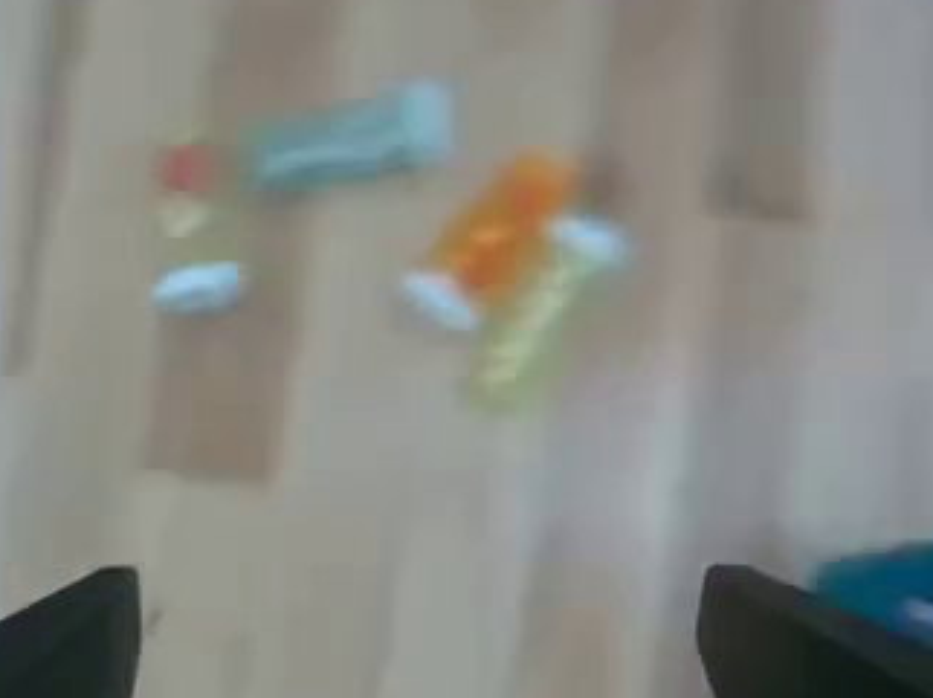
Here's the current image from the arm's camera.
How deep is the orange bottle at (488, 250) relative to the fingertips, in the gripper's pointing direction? 0.219 m
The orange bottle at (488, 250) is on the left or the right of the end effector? right
